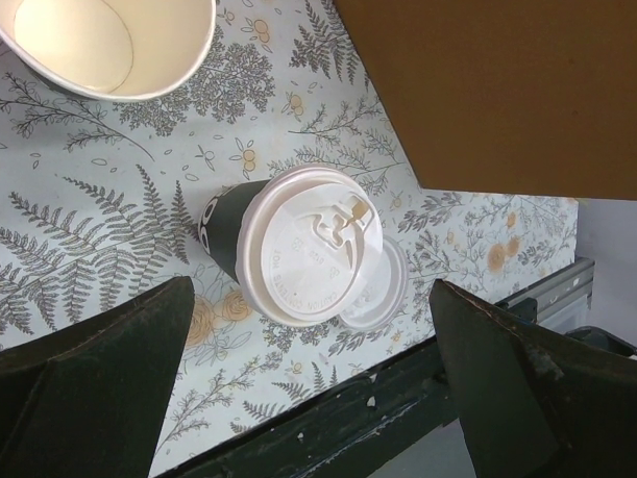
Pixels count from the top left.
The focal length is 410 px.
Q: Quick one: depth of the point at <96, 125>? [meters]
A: 0.252
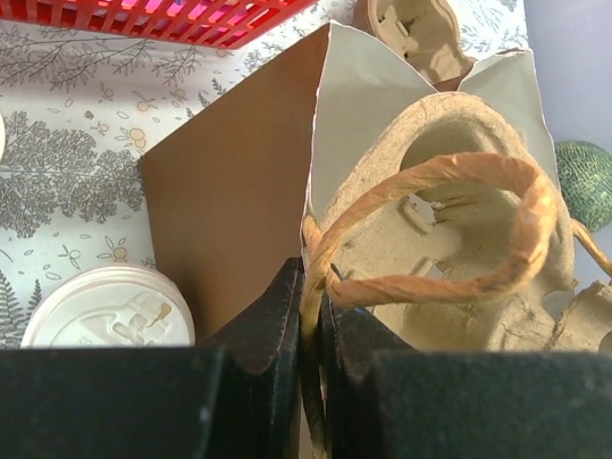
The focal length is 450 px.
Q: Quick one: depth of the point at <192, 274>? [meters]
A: 0.275
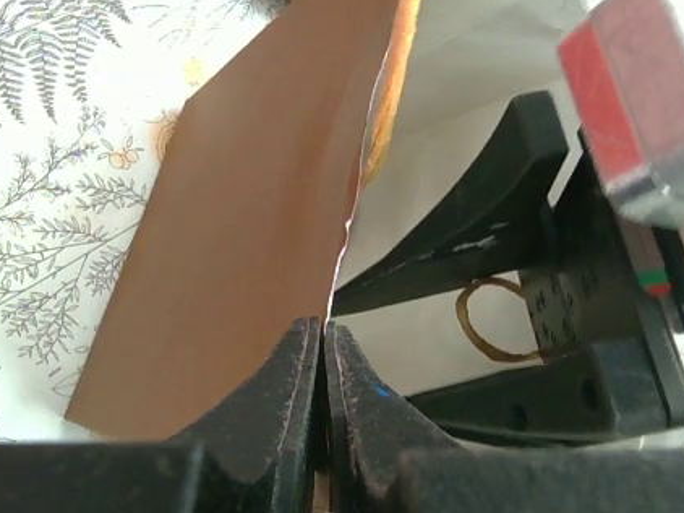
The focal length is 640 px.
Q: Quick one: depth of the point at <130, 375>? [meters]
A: 0.277
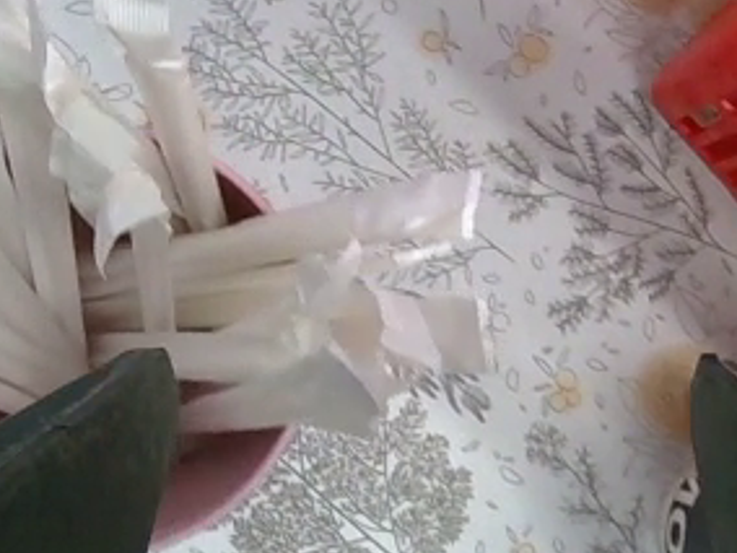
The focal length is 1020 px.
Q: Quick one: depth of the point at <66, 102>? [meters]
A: 0.185
